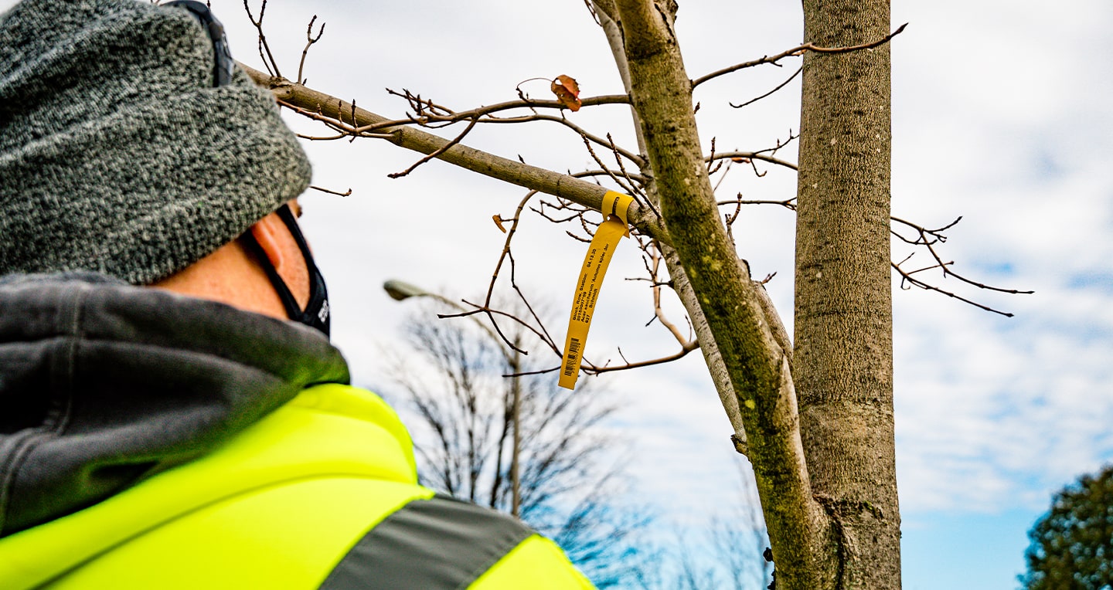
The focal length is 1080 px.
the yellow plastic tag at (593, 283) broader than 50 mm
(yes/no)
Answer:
No.
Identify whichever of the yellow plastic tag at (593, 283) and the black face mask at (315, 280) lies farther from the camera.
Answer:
yellow plastic tag
